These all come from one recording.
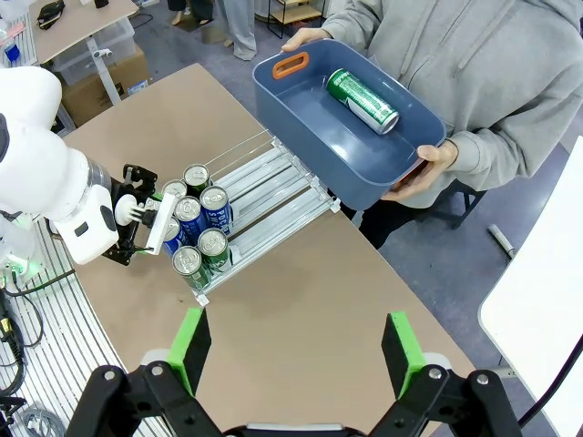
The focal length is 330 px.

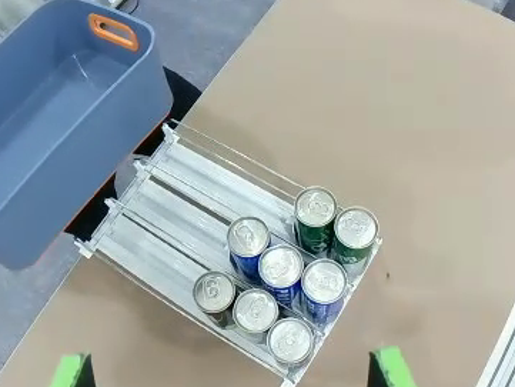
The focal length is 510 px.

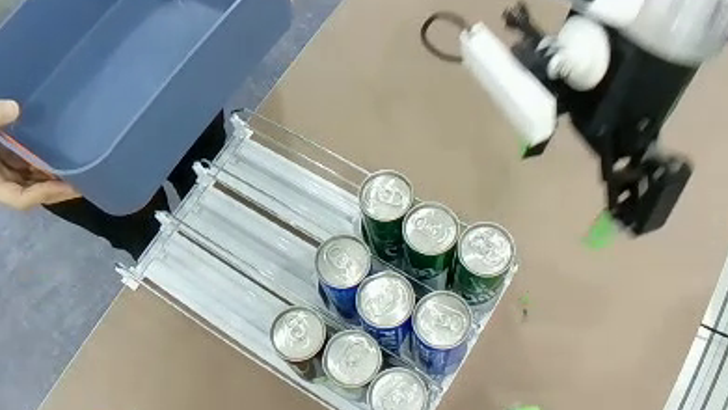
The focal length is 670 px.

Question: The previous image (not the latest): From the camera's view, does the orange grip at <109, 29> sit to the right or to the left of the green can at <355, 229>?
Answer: Left

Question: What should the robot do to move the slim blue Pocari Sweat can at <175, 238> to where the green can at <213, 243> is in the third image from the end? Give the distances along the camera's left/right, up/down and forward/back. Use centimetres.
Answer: Right by 7.4 centimetres, down by 0.7 centimetres, back by 0.9 centimetres

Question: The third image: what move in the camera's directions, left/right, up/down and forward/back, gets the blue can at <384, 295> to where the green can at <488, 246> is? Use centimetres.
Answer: Right by 9.4 centimetres, up by 4.1 centimetres, forward by 0.5 centimetres

